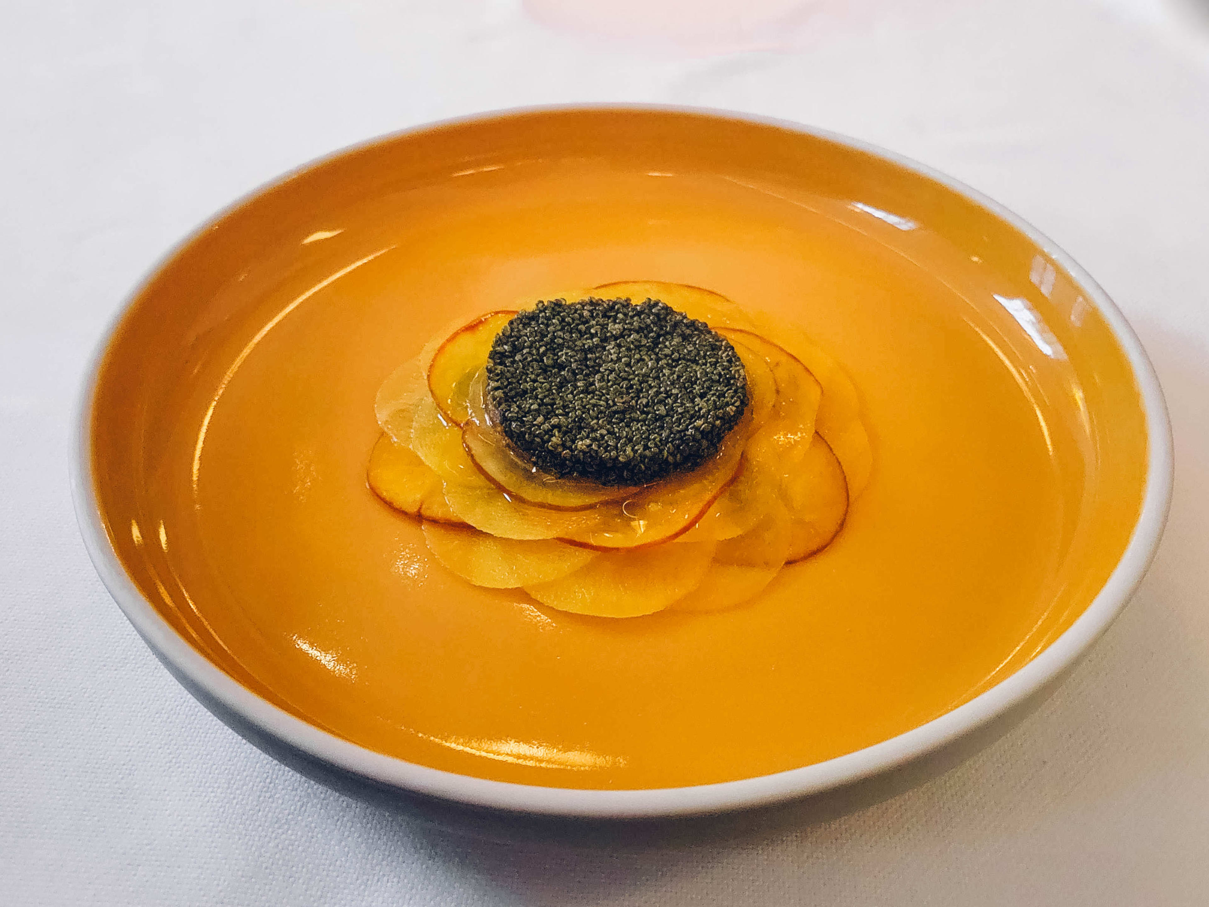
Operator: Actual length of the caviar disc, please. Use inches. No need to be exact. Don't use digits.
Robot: two inches
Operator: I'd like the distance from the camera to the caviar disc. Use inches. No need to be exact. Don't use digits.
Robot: eight inches
